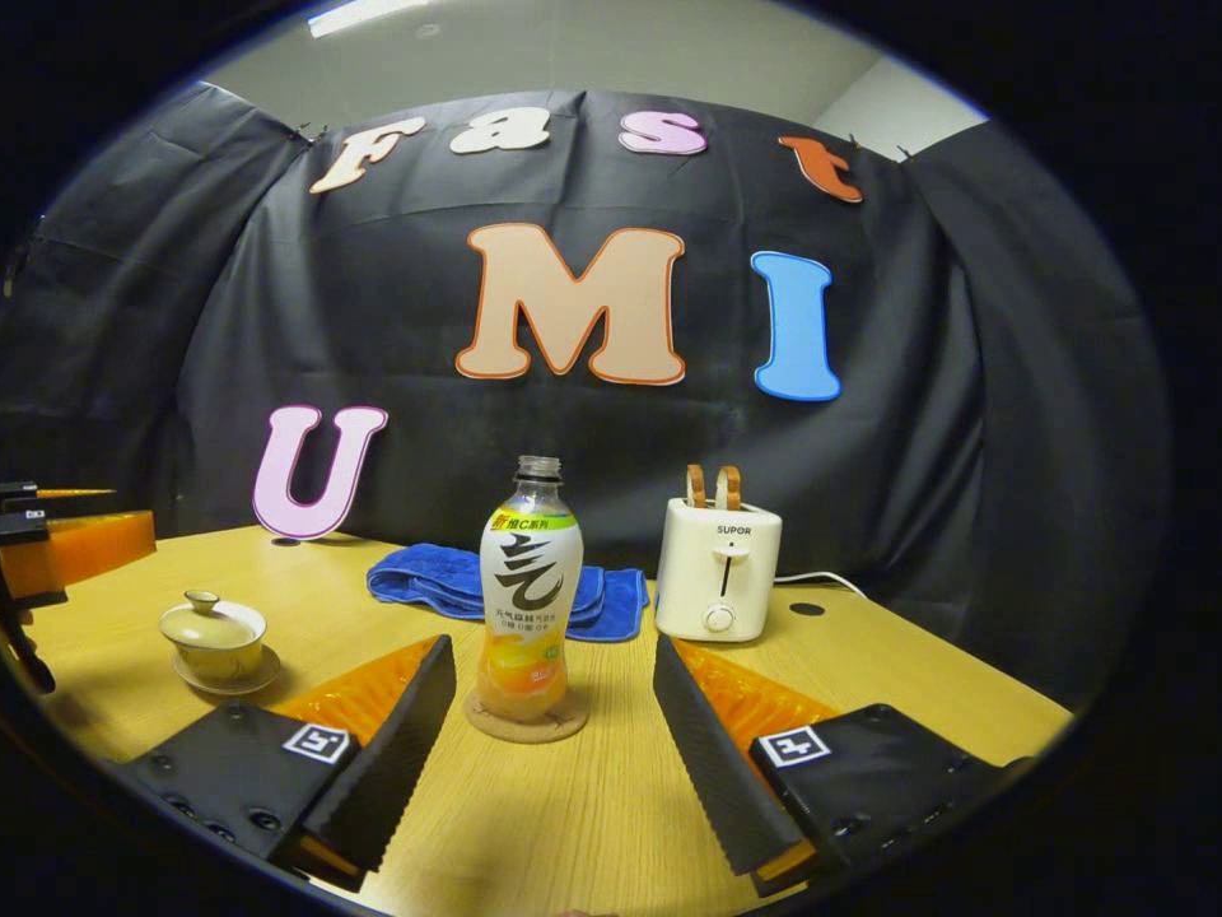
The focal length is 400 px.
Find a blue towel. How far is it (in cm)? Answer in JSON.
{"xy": [427, 575], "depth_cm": 42.4}
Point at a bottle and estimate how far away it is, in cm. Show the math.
Location: (533, 536)
Edges: (483, 587), (576, 590)
Span in the image = √((576 − 483)² + (590 − 587)²) = 93 px
Actual span ≈ 5.1 cm
Distance from the camera = focal length × actual span ÷ span in the image = 400 × 5.1 ÷ 93 = 21.9 cm
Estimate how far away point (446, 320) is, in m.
0.64
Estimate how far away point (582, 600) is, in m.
0.43
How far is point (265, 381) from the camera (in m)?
0.62
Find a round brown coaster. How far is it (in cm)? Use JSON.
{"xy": [561, 724], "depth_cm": 21.9}
